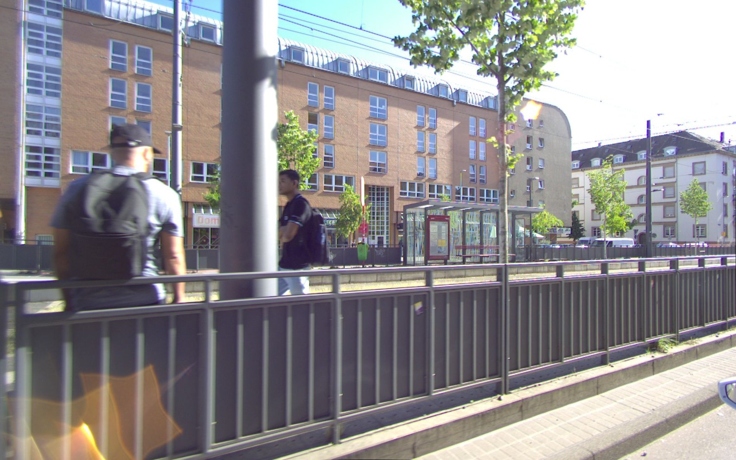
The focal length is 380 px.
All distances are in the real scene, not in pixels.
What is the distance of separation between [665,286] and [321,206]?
3.99m

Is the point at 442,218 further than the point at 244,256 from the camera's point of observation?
Yes

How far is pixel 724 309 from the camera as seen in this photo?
5.12 m

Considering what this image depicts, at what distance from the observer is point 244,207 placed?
215 cm

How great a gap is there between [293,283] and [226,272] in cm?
108

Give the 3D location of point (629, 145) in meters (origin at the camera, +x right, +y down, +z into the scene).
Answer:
(47.56, -15.35, 69.47)

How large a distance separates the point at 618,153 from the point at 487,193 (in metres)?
36.4

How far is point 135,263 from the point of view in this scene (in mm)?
1656

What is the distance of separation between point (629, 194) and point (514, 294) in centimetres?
7858

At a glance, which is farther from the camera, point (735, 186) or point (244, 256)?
point (735, 186)

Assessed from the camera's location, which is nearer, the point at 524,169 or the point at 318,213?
the point at 318,213

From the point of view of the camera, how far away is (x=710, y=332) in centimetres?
476

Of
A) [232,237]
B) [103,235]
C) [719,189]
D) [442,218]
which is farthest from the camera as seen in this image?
[719,189]

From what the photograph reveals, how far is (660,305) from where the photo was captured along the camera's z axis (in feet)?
14.1

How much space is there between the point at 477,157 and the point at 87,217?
4783 centimetres

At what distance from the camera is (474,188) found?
46108 mm

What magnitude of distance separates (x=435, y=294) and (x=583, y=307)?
607 cm

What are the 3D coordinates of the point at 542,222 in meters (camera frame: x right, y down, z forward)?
(19.31, -1.11, 42.52)

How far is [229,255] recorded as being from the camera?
215cm

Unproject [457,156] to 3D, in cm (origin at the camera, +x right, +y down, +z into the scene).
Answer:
(1028, -872, 4477)

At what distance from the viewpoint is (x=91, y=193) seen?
161 cm

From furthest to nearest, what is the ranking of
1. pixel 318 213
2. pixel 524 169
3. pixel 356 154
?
pixel 524 169
pixel 356 154
pixel 318 213

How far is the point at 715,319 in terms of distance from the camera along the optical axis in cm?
490
